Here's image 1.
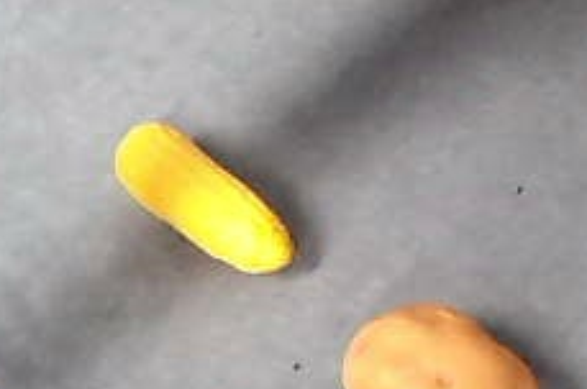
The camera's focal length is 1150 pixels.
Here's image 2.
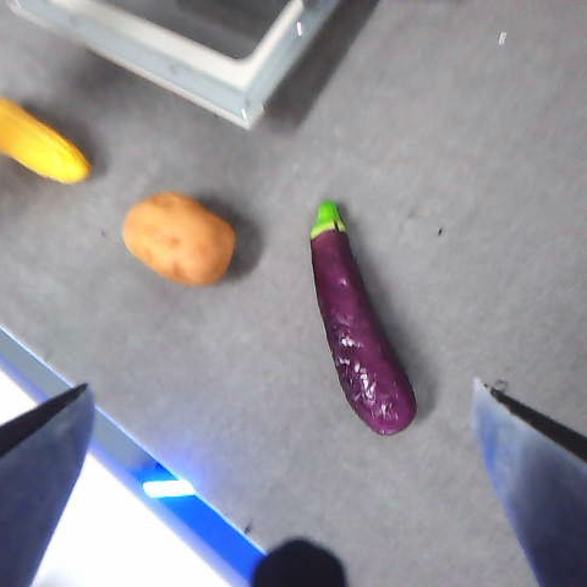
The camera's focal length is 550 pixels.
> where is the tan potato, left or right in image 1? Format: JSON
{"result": "right"}
